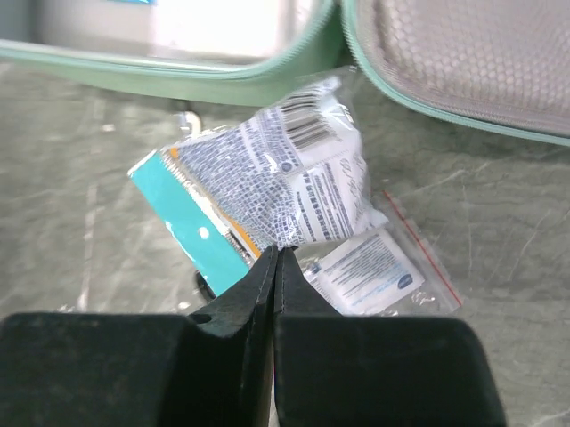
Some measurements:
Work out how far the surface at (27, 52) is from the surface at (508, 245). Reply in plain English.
A straight line from the surface at (27, 52) to the surface at (508, 245) would be 28.5 centimeters long.
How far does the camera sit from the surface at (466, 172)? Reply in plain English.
In camera coordinates, the surface at (466, 172) has a depth of 21.6 centimeters.
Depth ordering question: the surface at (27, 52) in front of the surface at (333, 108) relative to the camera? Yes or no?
No.
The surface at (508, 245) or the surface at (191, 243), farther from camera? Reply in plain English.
Measured from the camera, the farther of the surface at (508, 245) and the surface at (191, 243) is the surface at (508, 245).
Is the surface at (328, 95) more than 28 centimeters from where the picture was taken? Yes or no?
No.
